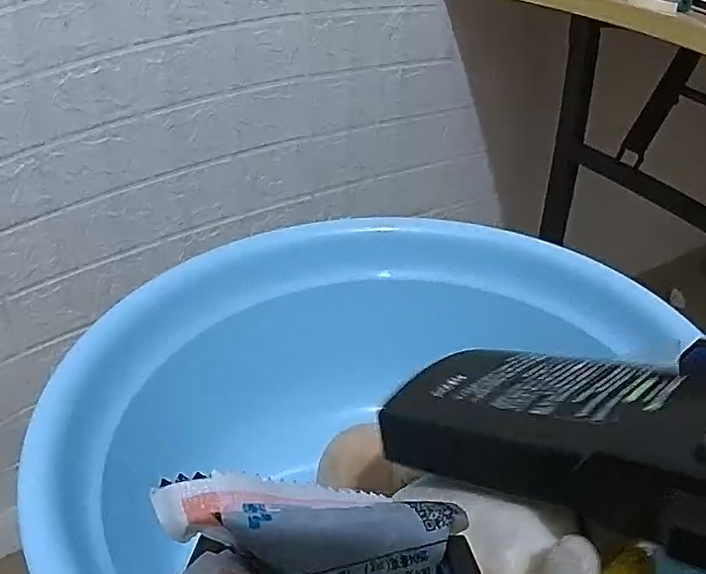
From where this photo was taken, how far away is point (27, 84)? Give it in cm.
It's about 50.8 cm away.

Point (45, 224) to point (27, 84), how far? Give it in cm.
That's roughly 15.2 cm.

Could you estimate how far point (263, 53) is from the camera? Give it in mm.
Around 635 mm.

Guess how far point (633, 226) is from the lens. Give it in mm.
Roughly 1239 mm.

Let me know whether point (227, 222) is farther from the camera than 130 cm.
no

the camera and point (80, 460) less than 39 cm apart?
yes

